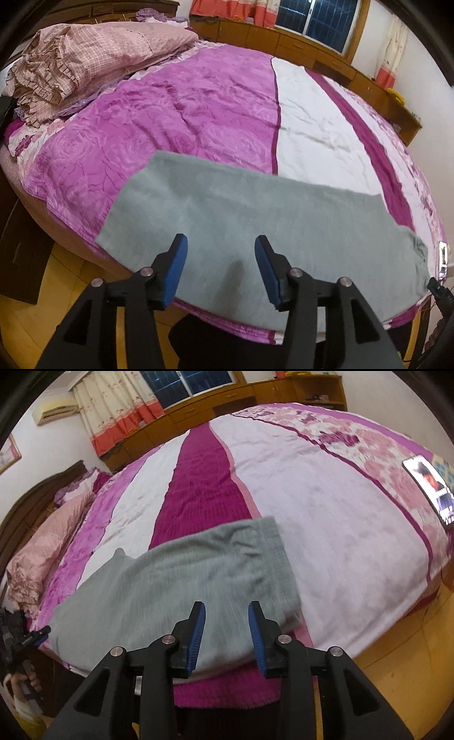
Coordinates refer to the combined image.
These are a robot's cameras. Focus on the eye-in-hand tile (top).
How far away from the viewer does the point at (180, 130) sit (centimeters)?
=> 24.1 cm
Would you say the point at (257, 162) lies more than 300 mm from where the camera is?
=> No
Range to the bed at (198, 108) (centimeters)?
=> 29.3 cm
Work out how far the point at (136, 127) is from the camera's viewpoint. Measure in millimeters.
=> 247 mm
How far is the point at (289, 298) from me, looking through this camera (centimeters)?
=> 6.2 cm
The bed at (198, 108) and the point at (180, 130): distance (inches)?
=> 3.4 in
